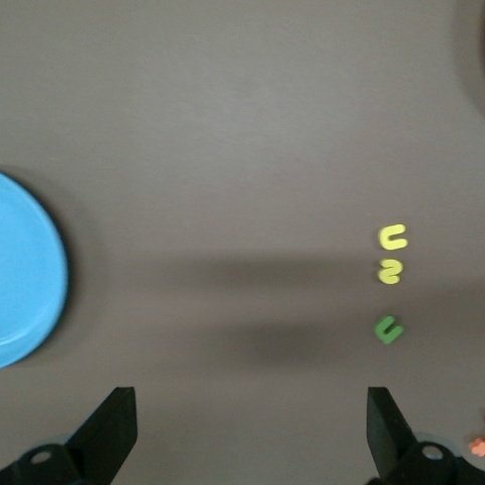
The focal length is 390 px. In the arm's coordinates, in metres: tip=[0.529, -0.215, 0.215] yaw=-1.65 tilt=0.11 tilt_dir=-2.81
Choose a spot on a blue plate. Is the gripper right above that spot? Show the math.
Blue plate: at (7, 253)
Spot straight below the gripper: (256, 268)
Offset right in the picture ≈ -0.232 m
Offset up in the picture ≈ 0.022 m
Picture right, in the arm's axes = (cos(yaw), sin(yaw)) = (cos(-1.65), sin(-1.65)) = (-0.079, -0.997)
Picture up, in the arm's axes = (-sin(yaw), cos(yaw)) = (0.997, -0.079)
Move = offset right × picture right + offset up × picture up = -0.232 × (-0.079, -0.997) + 0.022 × (0.997, -0.079) = (0.040, 0.230) m
New position = tip + move = (0.529, -0.215) + (0.040, 0.230) = (0.569, 0.015) m
Distance to move = √(0.040² + 0.230²) = 0.233 m
Lined up (within 0.02 m)? 0.233 ≥ 0.02, so no
